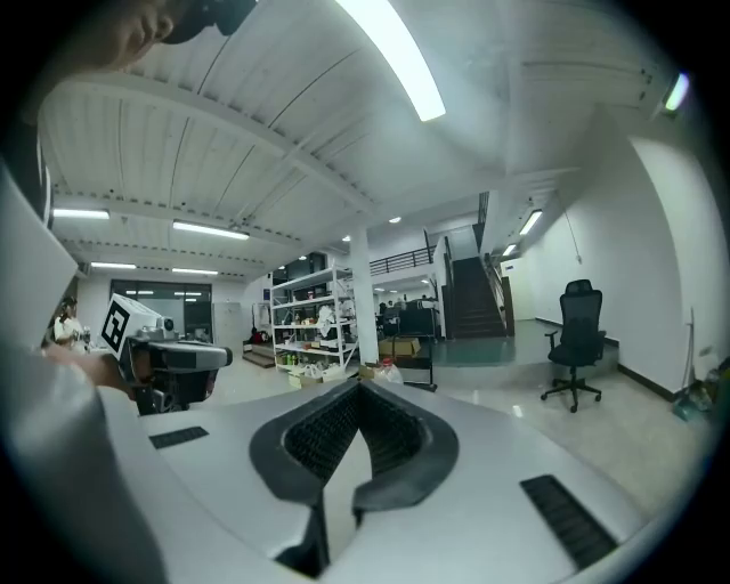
### farther from camera: the spot at (484, 246) or the spot at (487, 321)?
the spot at (484, 246)

### Where along the depth axis is the spot at (491, 348), counting from the camera, in m?
2.52 m

### Depth of the spot at (321, 343) from the viewer, in m?
2.67 m

### Which is closer to the camera if you compare the spot at (414, 294) and the spot at (520, 330)?
the spot at (520, 330)

### need distance the spot at (484, 246) to the spot at (315, 359)
Give it in m.
6.25 m

